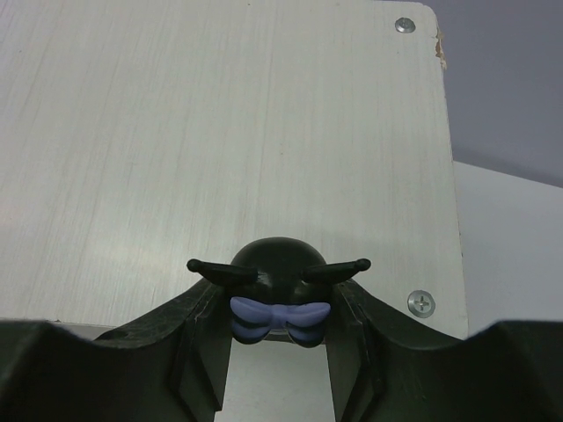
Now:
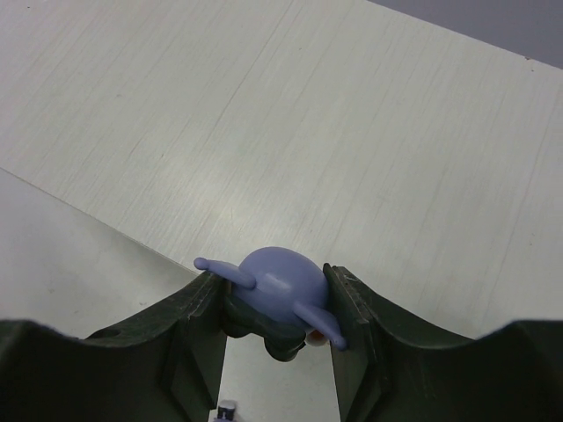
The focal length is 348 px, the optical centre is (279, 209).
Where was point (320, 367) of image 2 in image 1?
[257, 366]
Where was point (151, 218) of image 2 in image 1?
out of view
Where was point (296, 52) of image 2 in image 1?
[14, 52]
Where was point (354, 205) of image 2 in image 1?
[103, 177]
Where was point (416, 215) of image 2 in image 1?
[167, 164]
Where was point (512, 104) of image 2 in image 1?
[237, 34]
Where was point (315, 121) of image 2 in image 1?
[48, 112]
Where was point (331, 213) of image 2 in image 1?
[80, 193]
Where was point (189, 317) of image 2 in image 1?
on the gripper
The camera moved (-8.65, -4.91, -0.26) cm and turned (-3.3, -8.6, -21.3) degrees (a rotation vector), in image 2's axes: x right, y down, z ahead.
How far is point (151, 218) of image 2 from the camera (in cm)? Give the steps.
Same point in image 1: out of view, so can't triangulate
Estimated depth ≈ 18.2 cm
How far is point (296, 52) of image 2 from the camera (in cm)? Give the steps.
Same point in image 1: (14, 52)
Lens distortion: small
Without the rotation = (14, 52) rotated by (3.3, 8.6, 21.3) degrees = (152, -31)
Parallax in x = 152 − 296 = -144 px
Pixels from centre = 152 − 279 = -127 px
Depth = (focal length × move right − pixels from centre × move ahead) / parallax = (348 × (-8.65) − (-127) × (-0.26)) / (-144) = (-3010.2 − 33.02) / (-144) = -3043.22 / (-144) = 21.1 cm
